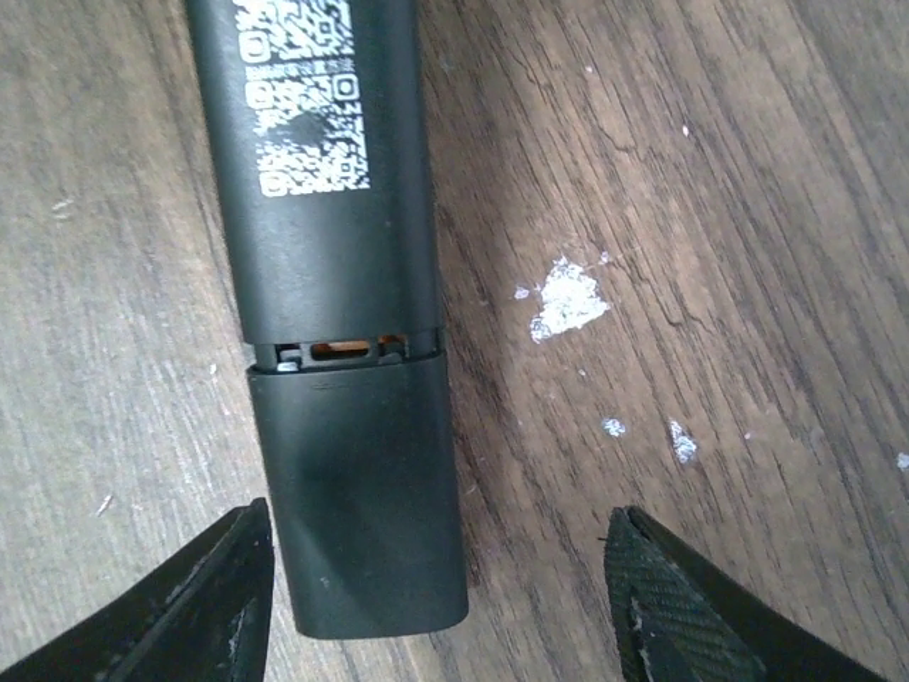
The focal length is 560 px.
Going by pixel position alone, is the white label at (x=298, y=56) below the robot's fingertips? No.
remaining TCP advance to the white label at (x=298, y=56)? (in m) 0.030 m from the fingertips.
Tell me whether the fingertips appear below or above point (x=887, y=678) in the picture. The fingertips appear above point (x=887, y=678) in the picture.
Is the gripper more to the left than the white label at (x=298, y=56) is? No.
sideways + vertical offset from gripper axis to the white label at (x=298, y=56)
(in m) Move 0.027 m to the left and 0.076 m up.
